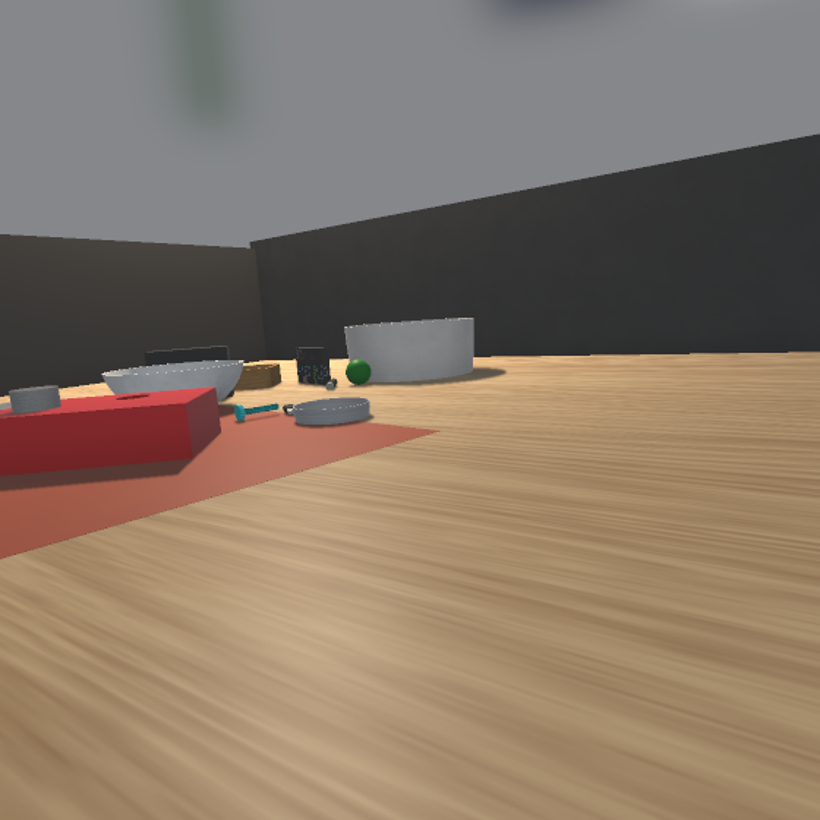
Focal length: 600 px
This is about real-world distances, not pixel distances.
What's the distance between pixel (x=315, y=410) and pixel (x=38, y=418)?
25.6cm
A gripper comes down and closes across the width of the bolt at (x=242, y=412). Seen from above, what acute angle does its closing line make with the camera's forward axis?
39 deg
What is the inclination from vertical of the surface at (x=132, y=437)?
0 deg
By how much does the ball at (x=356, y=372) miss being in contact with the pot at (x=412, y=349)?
0.8cm
